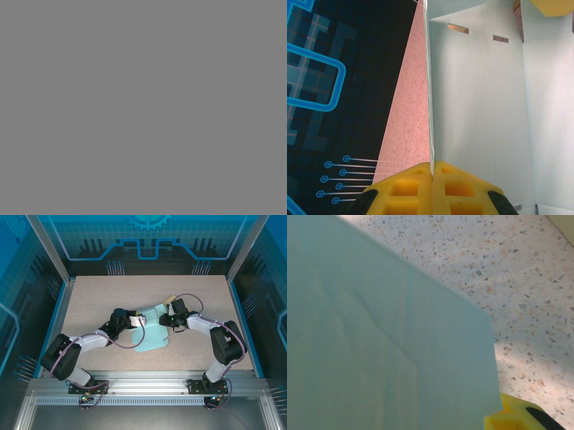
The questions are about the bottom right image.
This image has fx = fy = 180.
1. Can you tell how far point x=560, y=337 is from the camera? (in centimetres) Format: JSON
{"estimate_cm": 10.9}
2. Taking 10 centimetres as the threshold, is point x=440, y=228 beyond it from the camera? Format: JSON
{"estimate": true}
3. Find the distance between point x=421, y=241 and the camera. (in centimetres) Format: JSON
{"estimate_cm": 16.1}
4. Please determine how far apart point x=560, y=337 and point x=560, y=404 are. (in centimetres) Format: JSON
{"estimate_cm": 4.3}
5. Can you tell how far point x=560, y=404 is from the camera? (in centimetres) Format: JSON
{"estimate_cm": 10.9}
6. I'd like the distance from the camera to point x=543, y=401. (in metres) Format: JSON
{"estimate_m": 0.114}
